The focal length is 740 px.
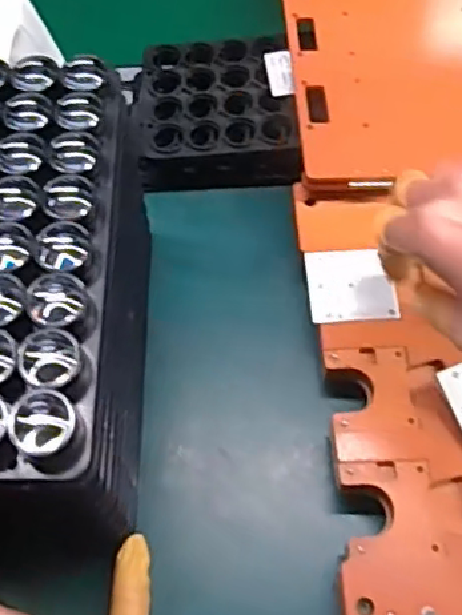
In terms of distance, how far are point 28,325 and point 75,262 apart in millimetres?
30

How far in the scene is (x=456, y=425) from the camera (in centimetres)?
39.1

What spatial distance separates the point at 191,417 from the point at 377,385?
0.107 metres

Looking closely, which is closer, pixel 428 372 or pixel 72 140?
pixel 72 140

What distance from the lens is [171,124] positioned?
478 mm

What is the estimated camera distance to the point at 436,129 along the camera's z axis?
1.475 feet

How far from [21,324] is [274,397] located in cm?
20.7

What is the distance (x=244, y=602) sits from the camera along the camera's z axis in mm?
396

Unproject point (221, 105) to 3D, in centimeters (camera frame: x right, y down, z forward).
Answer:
(-0.6, -13.5, 48.3)

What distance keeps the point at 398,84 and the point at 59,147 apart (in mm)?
245

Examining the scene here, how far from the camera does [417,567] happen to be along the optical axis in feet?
1.209

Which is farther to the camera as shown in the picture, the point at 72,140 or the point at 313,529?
the point at 313,529

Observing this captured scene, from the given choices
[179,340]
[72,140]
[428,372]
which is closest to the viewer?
[72,140]

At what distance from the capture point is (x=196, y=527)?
411 millimetres

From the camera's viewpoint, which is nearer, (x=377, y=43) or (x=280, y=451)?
(x=280, y=451)

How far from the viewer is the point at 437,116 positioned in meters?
0.453

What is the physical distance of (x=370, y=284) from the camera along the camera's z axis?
42.7 cm

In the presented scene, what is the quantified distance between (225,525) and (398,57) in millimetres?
303

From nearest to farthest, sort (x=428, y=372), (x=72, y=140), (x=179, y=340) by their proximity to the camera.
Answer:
(x=72, y=140)
(x=428, y=372)
(x=179, y=340)

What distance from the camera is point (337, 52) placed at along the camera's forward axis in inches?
18.69

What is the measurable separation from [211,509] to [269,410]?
0.215ft

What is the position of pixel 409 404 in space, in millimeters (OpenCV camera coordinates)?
(91, 48, 399)

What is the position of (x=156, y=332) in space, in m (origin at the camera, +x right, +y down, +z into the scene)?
(-0.046, 0.014, 0.457)
